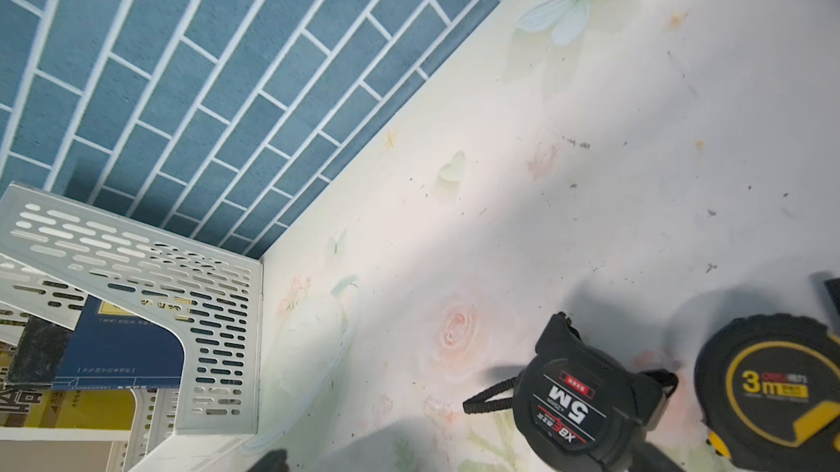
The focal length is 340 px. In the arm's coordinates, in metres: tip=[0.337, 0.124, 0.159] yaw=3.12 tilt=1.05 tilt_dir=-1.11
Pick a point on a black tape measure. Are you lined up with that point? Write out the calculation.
Black tape measure: pixel (586, 406)
Where the gripper would land if lowered vertically: (586, 447)
Offset right in the image ≈ 0.003 m
Offset up in the image ≈ 0.018 m
Image right, in the arm's axes = (cos(yaw), sin(yaw)) = (cos(3.12), sin(3.12)) = (-1.000, 0.022)
Image up, in the arm's axes = (-sin(yaw), cos(yaw)) = (-0.022, -1.000)
Move = offset right · image right + offset up · image up = 0.003 · (-1.000, 0.022) + 0.018 · (-0.022, -1.000) = (-0.003, -0.018) m
Target = tip + move = (0.337, 0.124) + (-0.003, -0.018) = (0.334, 0.106) m
Distance to move = √((-0.003)² + (-0.018)²) = 0.018 m
Lined up (within 0.02 m)? 0.018 < 0.02, so yes
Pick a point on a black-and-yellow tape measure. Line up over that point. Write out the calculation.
Black-and-yellow tape measure: pixel (794, 389)
Where the gripper would land if lowered vertically: (586, 447)
Offset right in the image ≈ 0.084 m
Offset up in the image ≈ 0.023 m
Image right, in the arm's axes = (cos(yaw), sin(yaw)) = (cos(3.12), sin(3.12)) = (-1.000, 0.022)
Image up, in the arm's axes = (-sin(yaw), cos(yaw)) = (-0.022, -1.000)
Move = offset right · image right + offset up · image up = 0.084 · (-1.000, 0.022) + 0.023 · (-0.022, -1.000) = (-0.085, -0.021) m
Target = tip + move = (0.337, 0.124) + (-0.085, -0.021) = (0.252, 0.103) m
Distance to move = √((-0.085)² + (-0.021)²) = 0.088 m
Already lined up (within 0.02 m)? 0.088 ≥ 0.02, so no
